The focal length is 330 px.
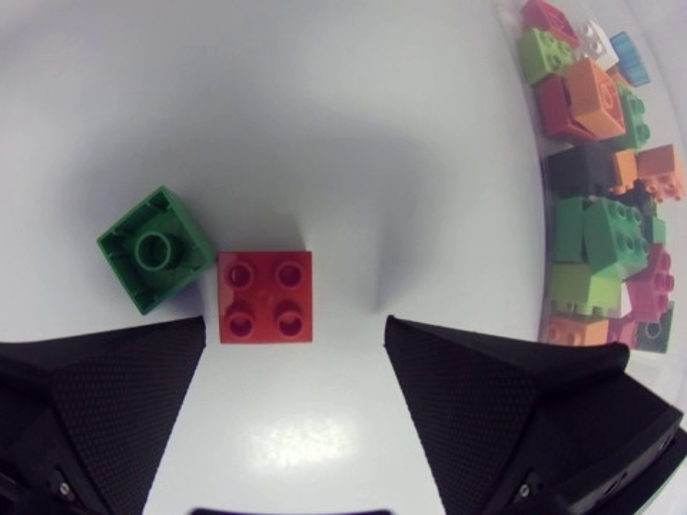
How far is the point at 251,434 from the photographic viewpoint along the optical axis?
0.398 ft

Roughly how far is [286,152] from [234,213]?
32 mm

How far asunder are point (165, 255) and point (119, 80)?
0.286 ft

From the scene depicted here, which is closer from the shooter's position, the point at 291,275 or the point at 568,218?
the point at 291,275

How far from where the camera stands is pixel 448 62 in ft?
0.461

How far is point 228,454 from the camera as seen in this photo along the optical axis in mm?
119

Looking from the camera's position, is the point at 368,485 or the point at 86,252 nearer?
the point at 86,252

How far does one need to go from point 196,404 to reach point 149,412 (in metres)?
0.055

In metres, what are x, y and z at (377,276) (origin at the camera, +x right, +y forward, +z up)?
(0.014, 0.132, -0.008)

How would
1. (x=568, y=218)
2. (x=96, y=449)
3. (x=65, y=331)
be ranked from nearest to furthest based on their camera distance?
1. (x=96, y=449)
2. (x=65, y=331)
3. (x=568, y=218)

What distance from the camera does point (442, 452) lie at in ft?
0.259

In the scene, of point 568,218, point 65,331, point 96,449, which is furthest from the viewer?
point 568,218

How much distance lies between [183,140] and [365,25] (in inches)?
4.09

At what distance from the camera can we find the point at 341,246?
128mm

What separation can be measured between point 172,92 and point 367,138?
0.284 ft

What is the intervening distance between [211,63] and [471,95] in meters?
0.127

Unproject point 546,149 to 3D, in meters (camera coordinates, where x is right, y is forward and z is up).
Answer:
(0.112, 0.145, 0.056)

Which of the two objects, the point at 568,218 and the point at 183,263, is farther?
the point at 568,218

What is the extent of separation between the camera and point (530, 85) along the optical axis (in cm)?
14.6

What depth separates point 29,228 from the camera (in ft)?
0.316

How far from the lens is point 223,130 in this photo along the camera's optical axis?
0.117 metres

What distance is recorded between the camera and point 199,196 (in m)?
0.116

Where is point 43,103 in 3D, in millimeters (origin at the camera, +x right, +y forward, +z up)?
(-145, 95, 76)
